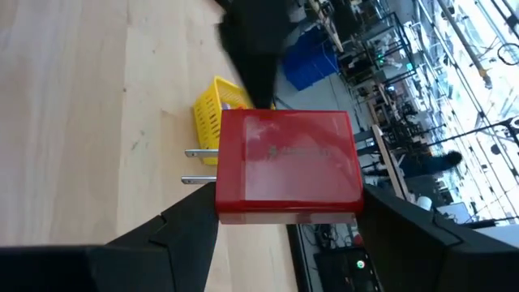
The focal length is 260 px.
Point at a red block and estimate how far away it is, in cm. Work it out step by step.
Location: (289, 182)
Opposite edges: (218, 166), (358, 166)
Apparent span = 358 - 218 = 140 px
Actual span ≈ 5.3 cm
Distance from the camera = focal length * actual span / apparent span = 260 * 5.3 / 140 = 9.8 cm
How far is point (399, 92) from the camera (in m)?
4.584
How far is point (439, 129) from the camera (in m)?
4.148
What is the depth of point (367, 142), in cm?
287.3
